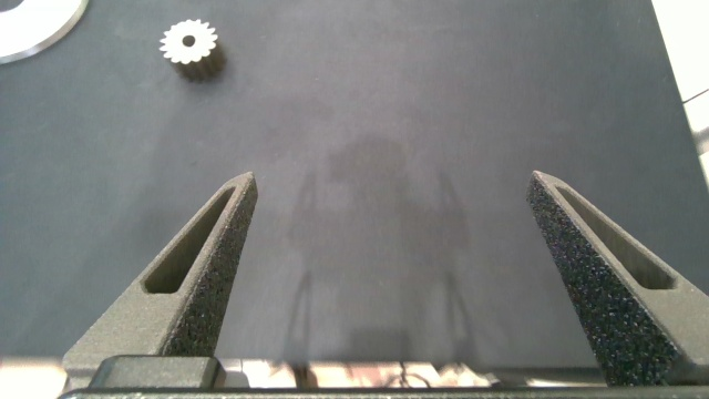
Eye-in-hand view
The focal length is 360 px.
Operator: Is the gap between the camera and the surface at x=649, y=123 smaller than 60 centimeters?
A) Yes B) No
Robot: A
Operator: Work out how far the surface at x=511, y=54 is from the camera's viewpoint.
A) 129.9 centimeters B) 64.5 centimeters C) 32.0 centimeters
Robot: C
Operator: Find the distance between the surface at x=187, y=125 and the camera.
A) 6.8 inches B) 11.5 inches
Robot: B
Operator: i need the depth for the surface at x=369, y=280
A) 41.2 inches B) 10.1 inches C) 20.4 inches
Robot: B
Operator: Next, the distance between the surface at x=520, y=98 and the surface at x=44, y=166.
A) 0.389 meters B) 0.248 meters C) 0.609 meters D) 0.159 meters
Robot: A
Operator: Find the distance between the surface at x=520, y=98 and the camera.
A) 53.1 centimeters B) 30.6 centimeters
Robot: B
